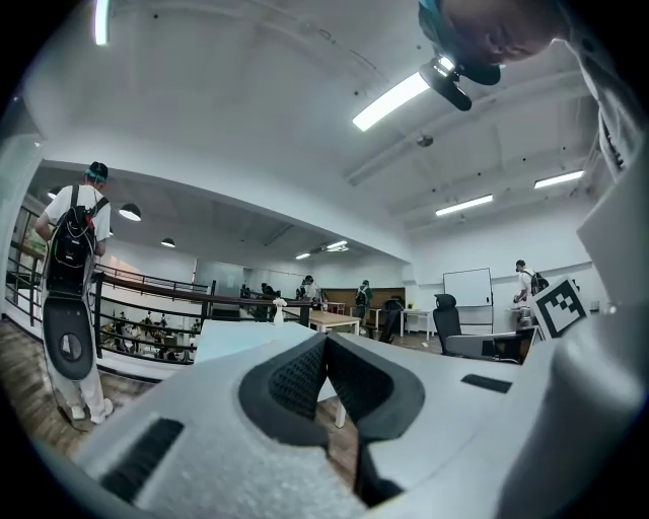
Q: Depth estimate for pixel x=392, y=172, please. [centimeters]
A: The depth is 276.7 cm.
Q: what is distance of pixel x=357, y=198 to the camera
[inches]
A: It's about 123.5 in away.
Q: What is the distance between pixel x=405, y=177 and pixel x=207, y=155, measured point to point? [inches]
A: Roughly 139.1 in in a straight line.
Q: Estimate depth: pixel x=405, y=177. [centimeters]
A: About 283.9 cm from the camera.
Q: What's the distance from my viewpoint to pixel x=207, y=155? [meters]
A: Roughly 1.456 m.
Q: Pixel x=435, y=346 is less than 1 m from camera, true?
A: no
